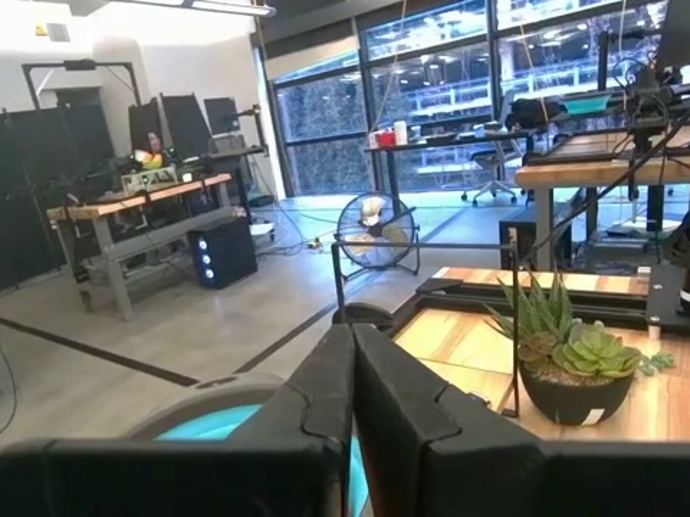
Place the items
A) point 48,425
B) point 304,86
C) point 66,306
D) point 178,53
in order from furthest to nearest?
point 304,86 → point 178,53 → point 66,306 → point 48,425

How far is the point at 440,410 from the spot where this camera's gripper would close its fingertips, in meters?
0.04

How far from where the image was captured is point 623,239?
2655 millimetres

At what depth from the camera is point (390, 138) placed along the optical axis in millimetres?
4109

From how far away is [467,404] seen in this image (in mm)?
68

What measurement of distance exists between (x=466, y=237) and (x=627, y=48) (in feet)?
4.99

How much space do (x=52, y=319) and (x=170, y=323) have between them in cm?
110.0

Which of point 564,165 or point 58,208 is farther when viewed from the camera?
point 58,208

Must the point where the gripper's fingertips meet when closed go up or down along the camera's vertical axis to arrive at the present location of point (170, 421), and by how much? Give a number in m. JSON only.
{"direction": "down", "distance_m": 0.103}

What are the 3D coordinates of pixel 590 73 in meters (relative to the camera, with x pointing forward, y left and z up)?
(3.817, -1.944, 1.470)

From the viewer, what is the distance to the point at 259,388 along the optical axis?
36.0cm

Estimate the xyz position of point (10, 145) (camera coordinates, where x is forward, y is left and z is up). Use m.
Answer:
(3.657, 2.766, 0.937)

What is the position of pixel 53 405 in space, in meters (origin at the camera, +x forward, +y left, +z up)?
(2.188, 1.437, -0.728)

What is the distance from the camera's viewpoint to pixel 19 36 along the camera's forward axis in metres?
3.82

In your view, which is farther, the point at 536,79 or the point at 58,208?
the point at 536,79

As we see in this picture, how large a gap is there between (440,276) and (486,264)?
2.30m

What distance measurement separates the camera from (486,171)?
13.993 feet

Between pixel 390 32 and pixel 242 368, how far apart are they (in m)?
3.67

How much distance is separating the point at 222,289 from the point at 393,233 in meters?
1.39

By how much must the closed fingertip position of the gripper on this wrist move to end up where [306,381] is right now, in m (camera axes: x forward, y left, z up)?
(-0.036, 0.009, 0.001)

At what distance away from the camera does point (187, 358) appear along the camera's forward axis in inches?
99.50

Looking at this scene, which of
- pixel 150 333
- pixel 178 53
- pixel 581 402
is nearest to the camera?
pixel 581 402

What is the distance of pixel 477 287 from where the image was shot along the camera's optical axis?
2.568 ft

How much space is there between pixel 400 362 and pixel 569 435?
0.44 meters

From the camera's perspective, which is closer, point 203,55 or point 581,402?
point 581,402

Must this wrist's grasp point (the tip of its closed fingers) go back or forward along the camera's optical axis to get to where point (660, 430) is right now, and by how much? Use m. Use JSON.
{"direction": "forward", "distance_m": 0.328}

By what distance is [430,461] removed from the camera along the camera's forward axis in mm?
57
